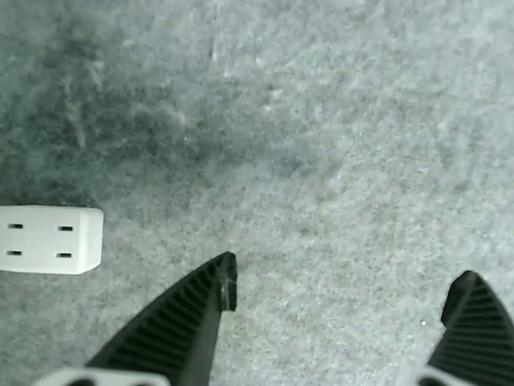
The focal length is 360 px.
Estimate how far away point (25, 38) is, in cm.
16.8
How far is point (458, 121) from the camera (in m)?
0.177
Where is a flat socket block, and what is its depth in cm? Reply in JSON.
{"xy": [49, 239], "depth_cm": 15.8}
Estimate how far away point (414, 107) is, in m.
0.176
